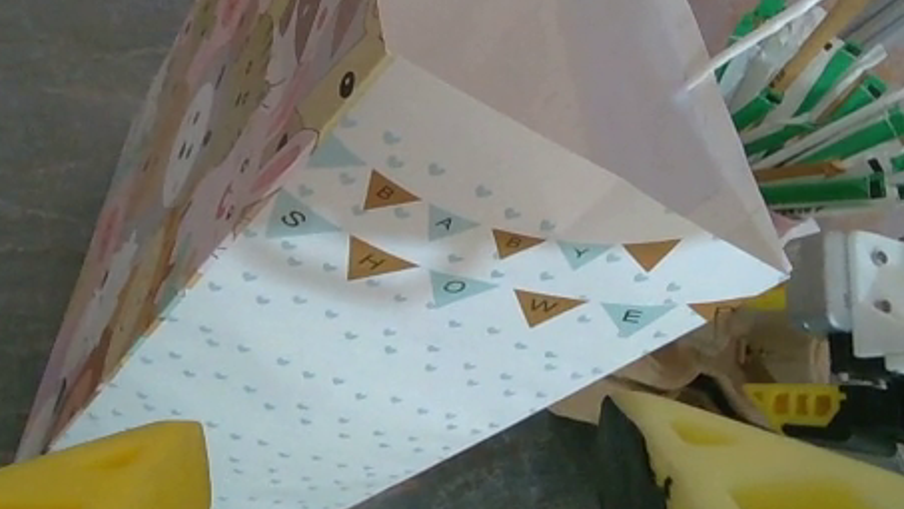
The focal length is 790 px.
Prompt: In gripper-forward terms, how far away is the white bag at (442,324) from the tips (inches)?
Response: 3.5 inches

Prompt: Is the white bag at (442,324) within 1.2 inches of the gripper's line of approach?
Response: no

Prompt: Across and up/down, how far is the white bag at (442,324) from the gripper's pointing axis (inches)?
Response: 0.4 inches to the right and 2.1 inches down

